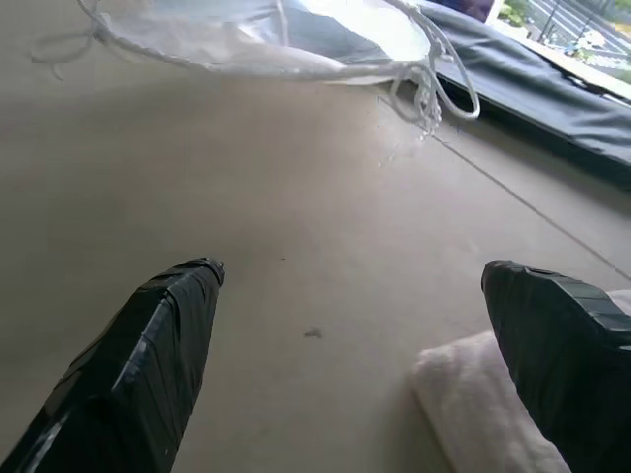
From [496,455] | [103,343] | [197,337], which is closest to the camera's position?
[103,343]

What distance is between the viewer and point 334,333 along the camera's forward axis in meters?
0.159

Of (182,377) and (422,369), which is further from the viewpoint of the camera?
(422,369)

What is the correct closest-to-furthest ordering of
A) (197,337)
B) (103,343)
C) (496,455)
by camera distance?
1. (103,343)
2. (197,337)
3. (496,455)

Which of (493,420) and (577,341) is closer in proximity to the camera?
(577,341)

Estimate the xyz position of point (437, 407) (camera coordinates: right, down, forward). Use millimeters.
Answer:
(46, 61, 137)

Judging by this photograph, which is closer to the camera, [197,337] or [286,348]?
[197,337]

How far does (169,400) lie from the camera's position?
6.7cm

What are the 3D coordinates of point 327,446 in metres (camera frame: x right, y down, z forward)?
(0.007, 0.068, 0.126)

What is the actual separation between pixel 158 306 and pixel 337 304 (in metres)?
0.111

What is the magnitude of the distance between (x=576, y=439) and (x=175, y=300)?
75mm

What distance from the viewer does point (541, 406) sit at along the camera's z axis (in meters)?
0.074

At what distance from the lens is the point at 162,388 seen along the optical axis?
6.5cm

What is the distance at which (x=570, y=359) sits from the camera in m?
0.066

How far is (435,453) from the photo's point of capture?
0.127 m

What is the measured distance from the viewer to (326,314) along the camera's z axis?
0.546 feet

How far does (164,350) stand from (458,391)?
115 mm

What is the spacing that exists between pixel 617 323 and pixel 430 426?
0.287ft

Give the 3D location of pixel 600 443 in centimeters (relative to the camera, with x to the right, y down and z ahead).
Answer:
(4.7, 3.3, 6.1)

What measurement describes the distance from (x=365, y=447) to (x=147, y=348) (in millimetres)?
96

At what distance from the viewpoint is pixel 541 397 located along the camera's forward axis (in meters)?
0.074

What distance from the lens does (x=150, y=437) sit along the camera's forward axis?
6.0 centimetres
